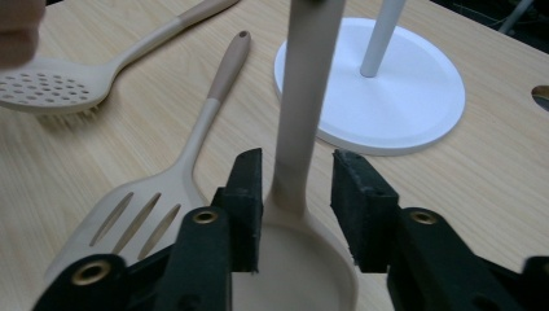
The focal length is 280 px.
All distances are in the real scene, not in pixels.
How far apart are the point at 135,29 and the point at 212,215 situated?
0.375 meters

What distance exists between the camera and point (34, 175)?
24.3cm

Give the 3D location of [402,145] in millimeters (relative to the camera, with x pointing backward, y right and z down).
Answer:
(-259, 118, -9)

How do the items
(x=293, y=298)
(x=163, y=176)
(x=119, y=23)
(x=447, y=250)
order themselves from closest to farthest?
(x=447, y=250)
(x=293, y=298)
(x=163, y=176)
(x=119, y=23)

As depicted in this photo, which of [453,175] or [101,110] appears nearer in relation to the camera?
[453,175]

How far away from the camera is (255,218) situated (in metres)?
0.073

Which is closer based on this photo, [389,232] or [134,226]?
[389,232]

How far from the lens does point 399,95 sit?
29.7cm

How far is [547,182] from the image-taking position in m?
0.258

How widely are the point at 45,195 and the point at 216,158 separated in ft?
0.472

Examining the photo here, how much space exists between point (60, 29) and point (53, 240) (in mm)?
280

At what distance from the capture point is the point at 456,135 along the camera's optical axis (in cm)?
28.4

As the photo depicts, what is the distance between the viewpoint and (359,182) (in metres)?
0.077

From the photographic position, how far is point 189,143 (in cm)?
25.7

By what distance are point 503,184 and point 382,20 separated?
0.187 meters

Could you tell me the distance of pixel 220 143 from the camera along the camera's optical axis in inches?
10.55

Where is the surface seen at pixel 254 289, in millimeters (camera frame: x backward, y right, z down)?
(-180, -13, 86)

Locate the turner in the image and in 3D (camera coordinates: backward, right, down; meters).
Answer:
[149,200], at (-0.210, -0.093, 0.034)
